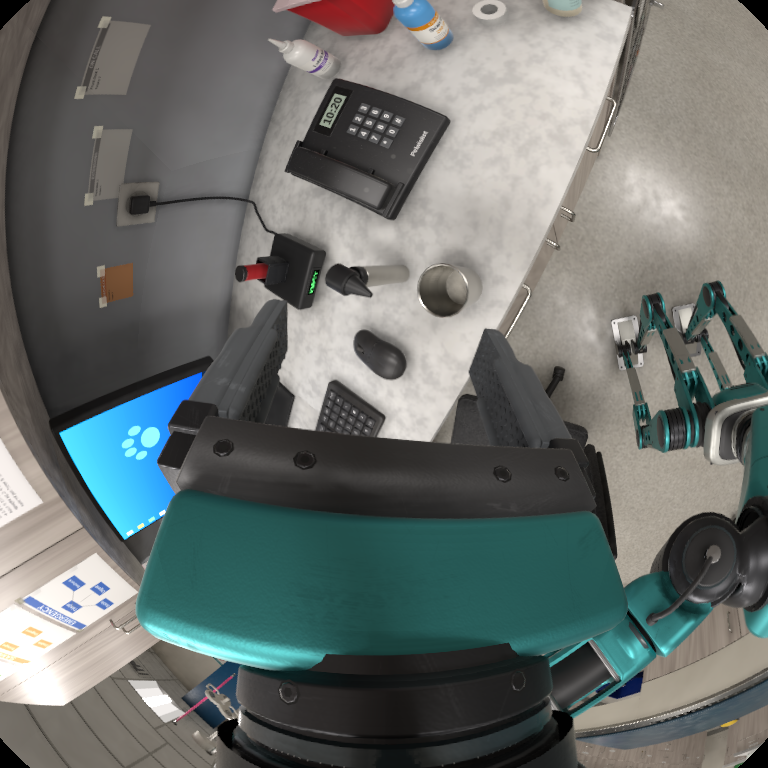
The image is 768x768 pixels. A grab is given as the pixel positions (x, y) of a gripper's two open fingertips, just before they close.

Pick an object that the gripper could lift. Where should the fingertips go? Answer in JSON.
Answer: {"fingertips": [[461, 287], [486, 284]]}

